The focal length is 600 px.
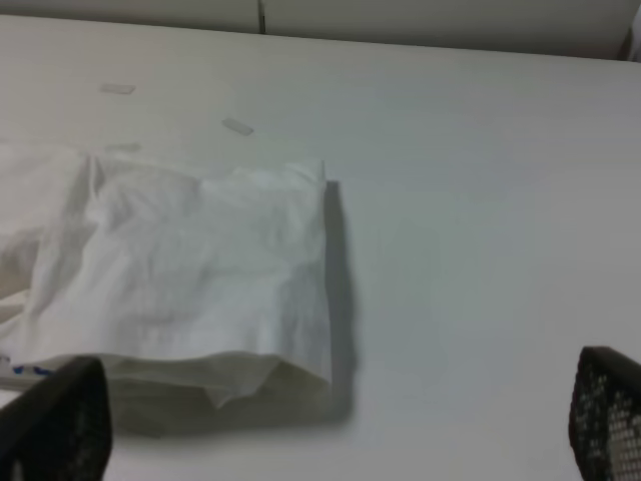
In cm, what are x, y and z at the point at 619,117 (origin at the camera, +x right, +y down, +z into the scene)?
(28.6, -12.0, 58.0)

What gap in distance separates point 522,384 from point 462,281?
0.088 m

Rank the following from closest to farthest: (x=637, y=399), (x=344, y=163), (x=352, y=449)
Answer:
(x=637, y=399) < (x=352, y=449) < (x=344, y=163)

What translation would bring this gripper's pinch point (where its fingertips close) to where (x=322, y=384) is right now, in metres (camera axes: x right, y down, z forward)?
(-0.002, 0.059, 0.266)

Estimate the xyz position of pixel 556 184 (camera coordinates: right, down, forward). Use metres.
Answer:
(0.203, -0.050, 0.518)

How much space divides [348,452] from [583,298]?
0.207m

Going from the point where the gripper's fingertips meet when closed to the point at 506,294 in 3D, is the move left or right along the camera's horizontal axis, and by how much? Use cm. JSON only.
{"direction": "right", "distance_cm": 13.2}

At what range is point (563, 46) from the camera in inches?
26.61

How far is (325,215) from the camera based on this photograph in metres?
0.491

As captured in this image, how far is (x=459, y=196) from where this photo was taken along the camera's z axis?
509 mm

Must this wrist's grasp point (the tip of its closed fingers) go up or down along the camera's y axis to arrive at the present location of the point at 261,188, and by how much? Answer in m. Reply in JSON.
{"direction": "up", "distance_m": 0.072}

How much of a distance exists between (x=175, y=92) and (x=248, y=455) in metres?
0.385

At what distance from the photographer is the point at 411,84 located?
2.030ft

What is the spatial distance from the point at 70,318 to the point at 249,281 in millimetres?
107

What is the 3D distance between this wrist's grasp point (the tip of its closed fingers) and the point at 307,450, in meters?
0.259

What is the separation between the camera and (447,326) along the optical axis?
1.381ft

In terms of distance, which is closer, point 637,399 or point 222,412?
point 637,399

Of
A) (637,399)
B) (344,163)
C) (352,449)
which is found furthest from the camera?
(344,163)

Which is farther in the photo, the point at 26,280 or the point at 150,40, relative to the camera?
the point at 150,40

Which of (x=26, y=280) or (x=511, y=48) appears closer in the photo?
(x=26, y=280)

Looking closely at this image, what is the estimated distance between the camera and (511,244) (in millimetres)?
472

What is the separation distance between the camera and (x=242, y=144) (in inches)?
21.81

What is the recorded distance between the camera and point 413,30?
67.7 cm

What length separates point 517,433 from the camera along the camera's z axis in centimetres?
37.0

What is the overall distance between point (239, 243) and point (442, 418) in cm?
17.1

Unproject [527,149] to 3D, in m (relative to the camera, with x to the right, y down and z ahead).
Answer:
(0.189, -0.085, 0.548)

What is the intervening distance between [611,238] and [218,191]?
12.05 inches
